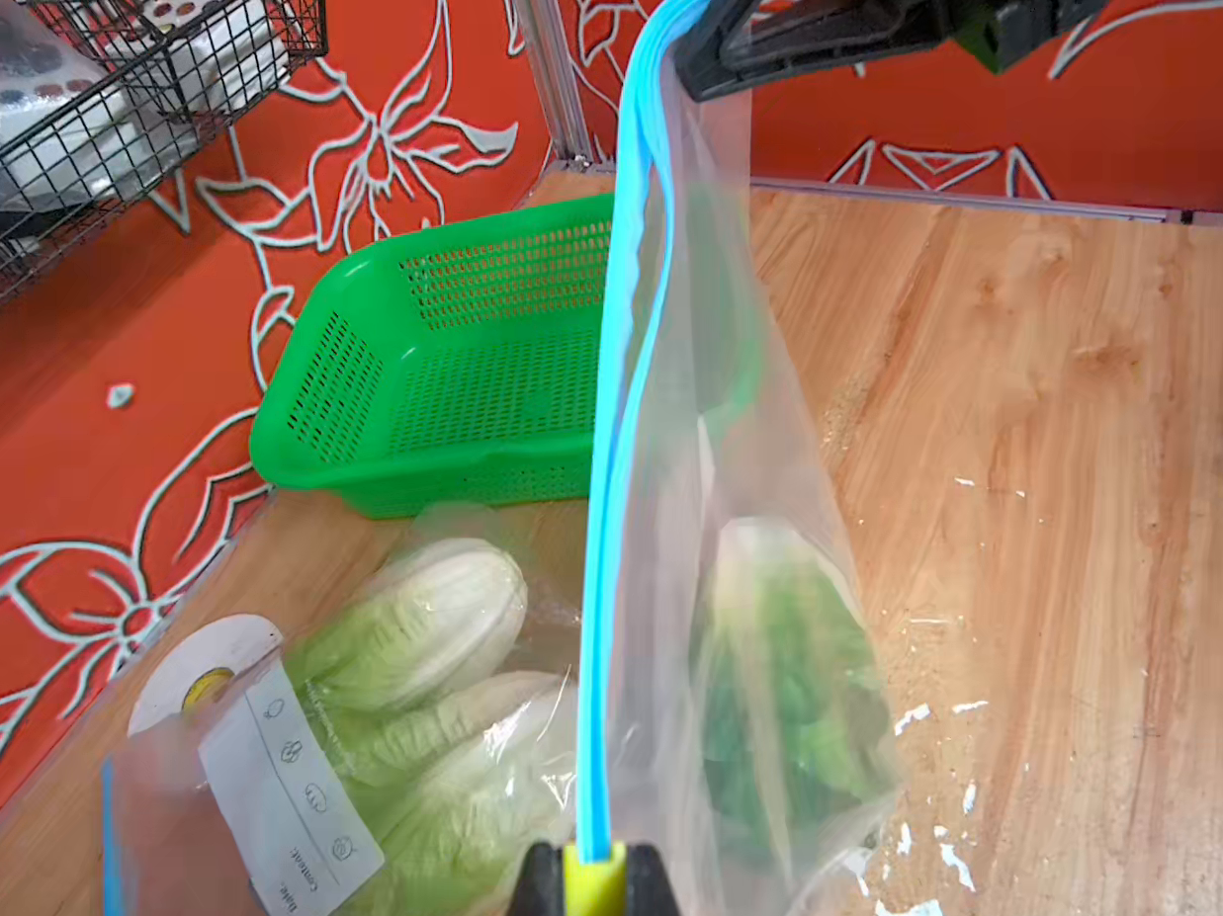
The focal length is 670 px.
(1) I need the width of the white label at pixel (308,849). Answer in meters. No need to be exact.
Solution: 0.05
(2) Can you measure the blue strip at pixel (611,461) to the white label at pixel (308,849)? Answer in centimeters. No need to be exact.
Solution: 30
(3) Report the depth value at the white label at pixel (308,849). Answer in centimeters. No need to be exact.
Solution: 31
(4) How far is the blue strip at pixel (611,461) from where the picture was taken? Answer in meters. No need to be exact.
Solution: 0.10
